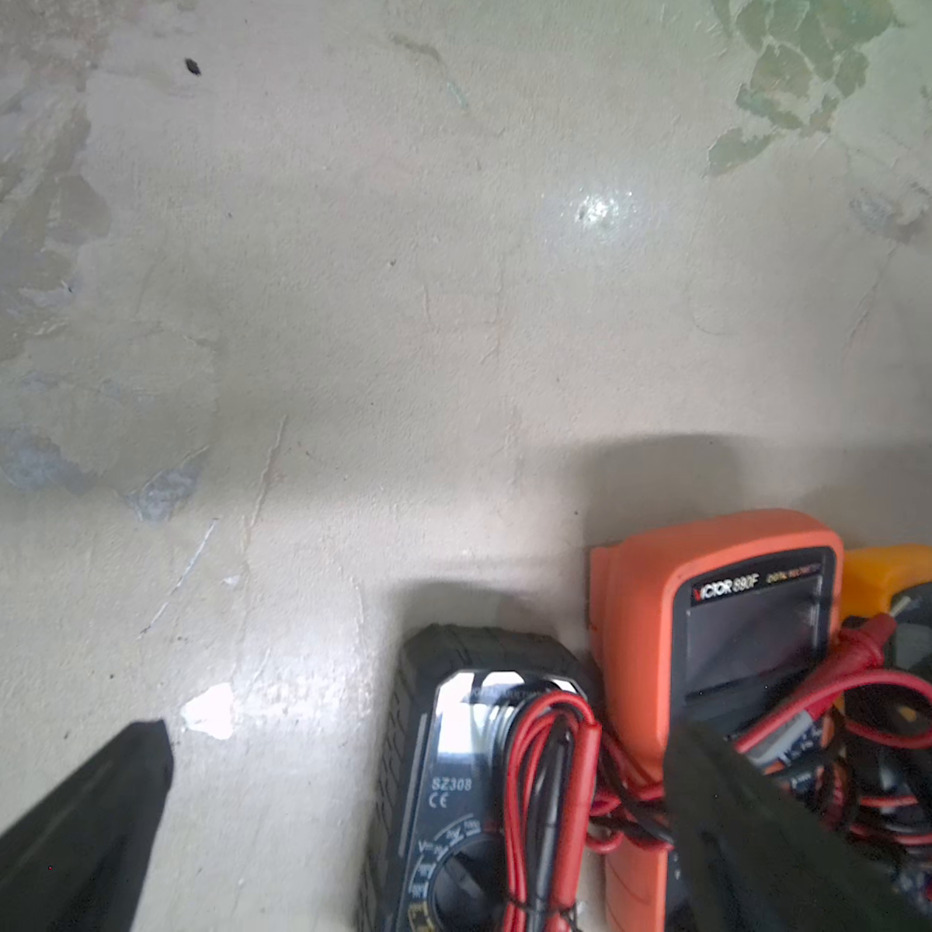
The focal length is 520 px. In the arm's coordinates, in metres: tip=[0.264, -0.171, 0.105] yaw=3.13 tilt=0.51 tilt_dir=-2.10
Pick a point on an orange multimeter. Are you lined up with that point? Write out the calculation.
Orange multimeter: pixel (710, 596)
Spot straight below the gripper: (356, 603)
Gap right in the picture ≈ 0.101 m
Gap up in the picture ≈ 0.007 m
Picture right, in the arm's axes = (cos(yaw), sin(yaw)) = (cos(3.13), sin(3.13)) = (-1.000, 0.012)
Picture up, in the arm's axes = (-sin(yaw), cos(yaw)) = (-0.012, -1.000)
Move = gap right × picture right + gap up × picture up = 0.101 × (-1.000, 0.012) + 0.007 × (-0.012, -1.000) = (-0.101, -0.006) m
Goal = tip + move = (0.264, -0.171) + (-0.101, -0.006) = (0.163, -0.177) m
Length of the move = √((-0.101)² + (-0.006)²) = 0.101 m
Lined up (within 0.02 m)? 0.101 ≥ 0.02, so no
